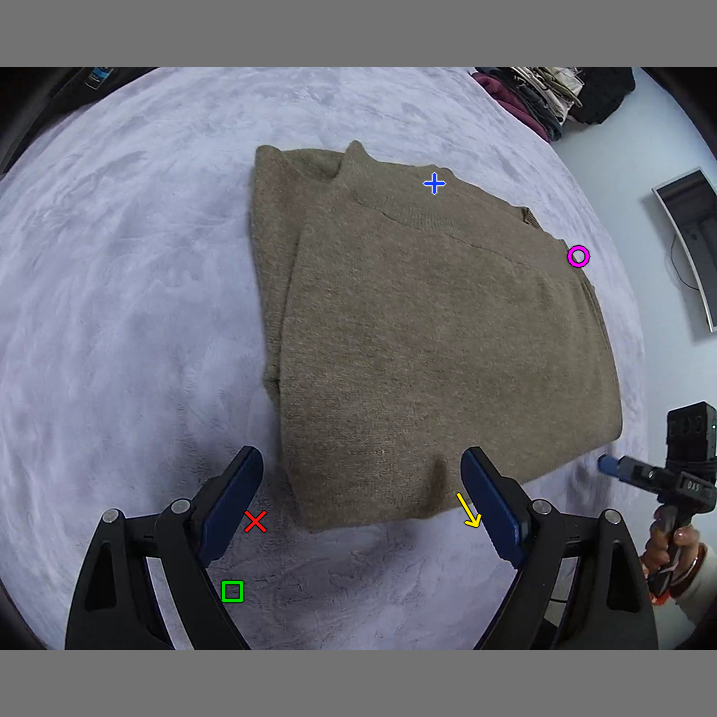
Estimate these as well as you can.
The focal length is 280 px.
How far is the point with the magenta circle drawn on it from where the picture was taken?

33.5 centimetres

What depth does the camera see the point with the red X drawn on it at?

11.9 centimetres

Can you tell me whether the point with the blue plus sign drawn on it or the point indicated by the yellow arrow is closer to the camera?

the point indicated by the yellow arrow

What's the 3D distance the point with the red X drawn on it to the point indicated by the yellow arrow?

14.2 centimetres

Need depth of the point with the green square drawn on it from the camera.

10.6 centimetres

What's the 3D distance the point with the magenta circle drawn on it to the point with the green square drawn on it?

59.7 centimetres

